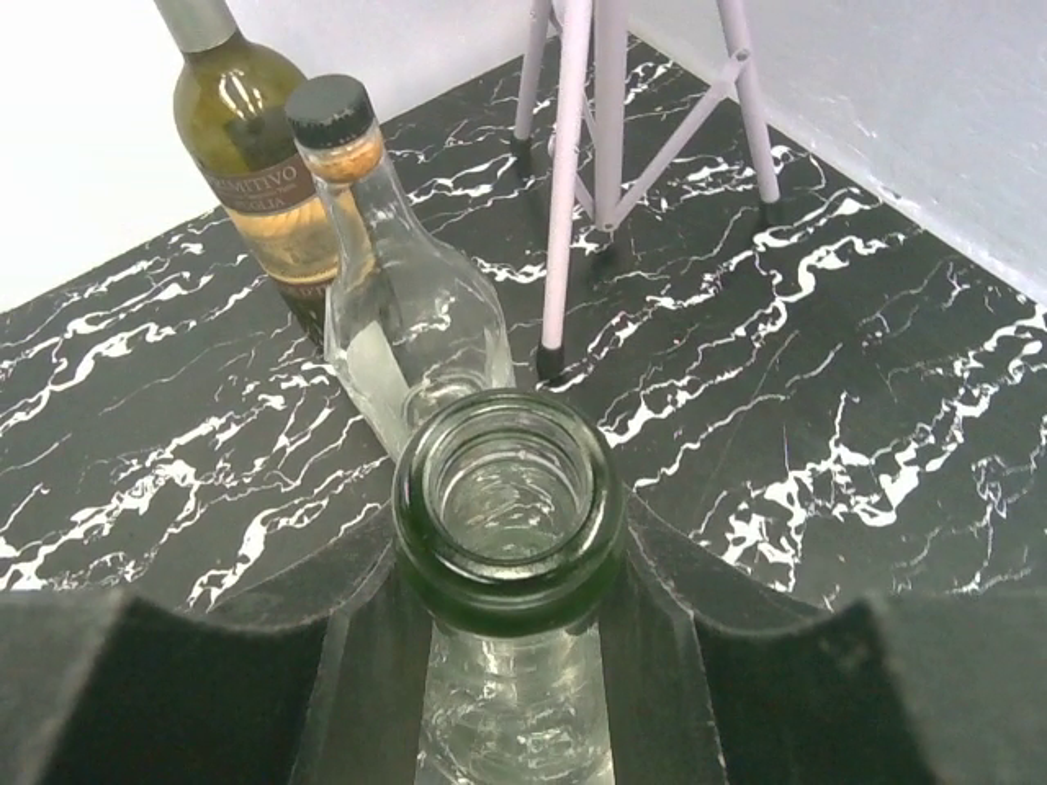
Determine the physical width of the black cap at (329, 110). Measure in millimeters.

27 millimeters

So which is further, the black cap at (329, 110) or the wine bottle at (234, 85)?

the wine bottle

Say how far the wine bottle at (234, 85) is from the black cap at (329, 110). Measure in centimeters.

13.6 centimeters

